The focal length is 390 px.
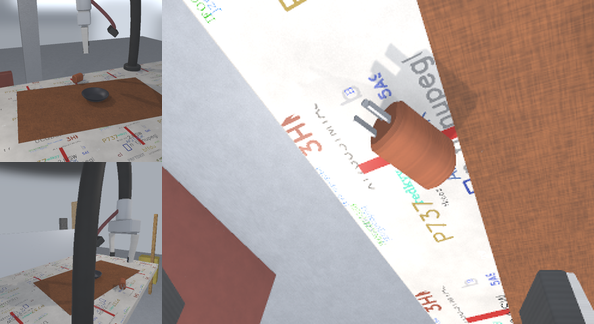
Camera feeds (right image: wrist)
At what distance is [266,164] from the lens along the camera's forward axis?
1.365m

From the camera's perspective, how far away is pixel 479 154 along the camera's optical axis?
0.842 ft

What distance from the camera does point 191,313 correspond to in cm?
129.5

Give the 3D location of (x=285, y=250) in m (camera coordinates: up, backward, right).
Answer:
(-0.366, -1.631, -0.381)

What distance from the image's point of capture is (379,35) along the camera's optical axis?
0.703 ft

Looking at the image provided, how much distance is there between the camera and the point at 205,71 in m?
1.166

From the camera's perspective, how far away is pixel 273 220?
152.9 cm

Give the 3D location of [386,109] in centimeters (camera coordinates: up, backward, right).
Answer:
(3.2, -23.5, 0.6)

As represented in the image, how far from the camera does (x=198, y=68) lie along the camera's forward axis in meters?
1.163

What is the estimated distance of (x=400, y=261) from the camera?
0.327 m

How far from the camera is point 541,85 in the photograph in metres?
0.225
